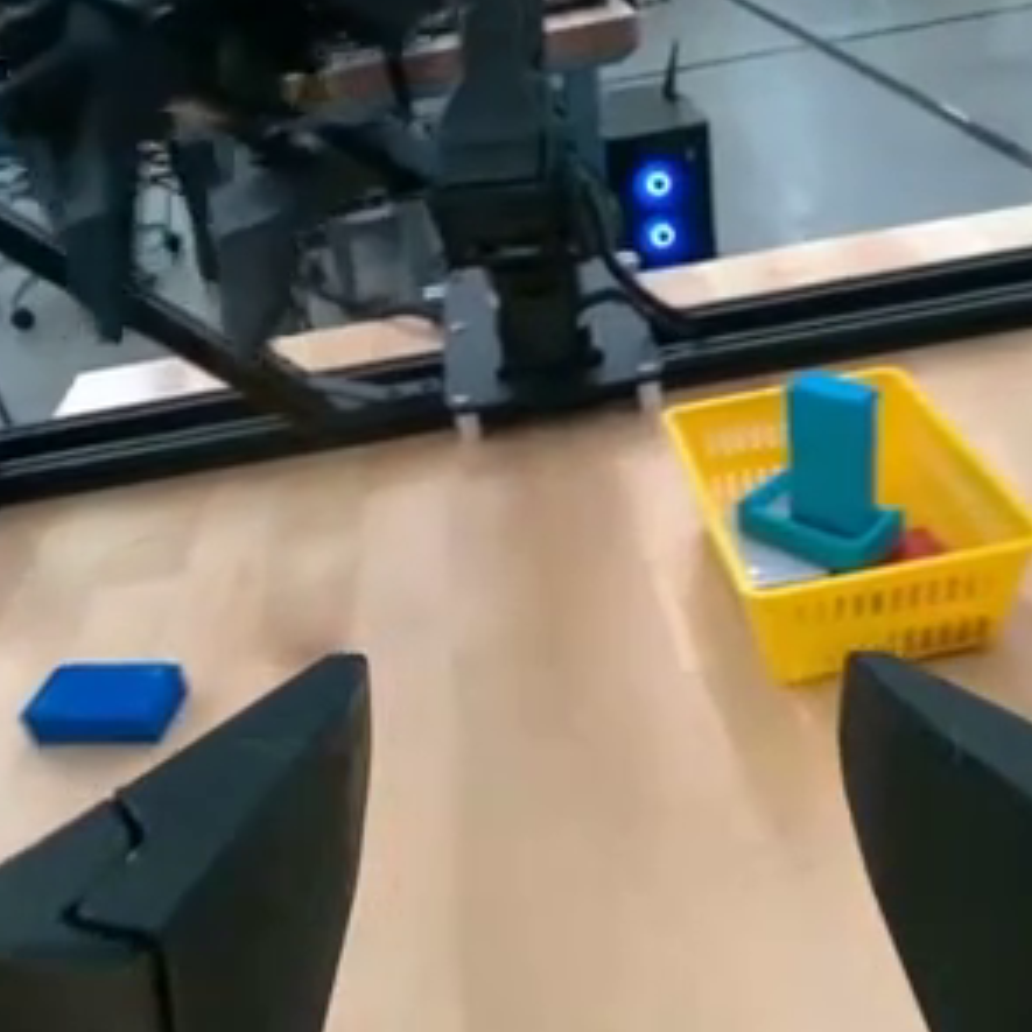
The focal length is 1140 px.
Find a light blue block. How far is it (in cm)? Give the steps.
Position in the image: (830, 400)
Edges: (832, 376), (832, 529)
Size in pixels = 529 - 376 = 153 px
Actual size: about 6.4 cm
Distance from the camera = focal length * actual size / size in pixels = 1140 * 6.4 / 153 = 47.7 cm
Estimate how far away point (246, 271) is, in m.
0.389
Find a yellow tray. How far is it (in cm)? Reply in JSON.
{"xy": [921, 606], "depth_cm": 42.0}
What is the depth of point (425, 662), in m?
0.493
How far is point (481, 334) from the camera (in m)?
0.710
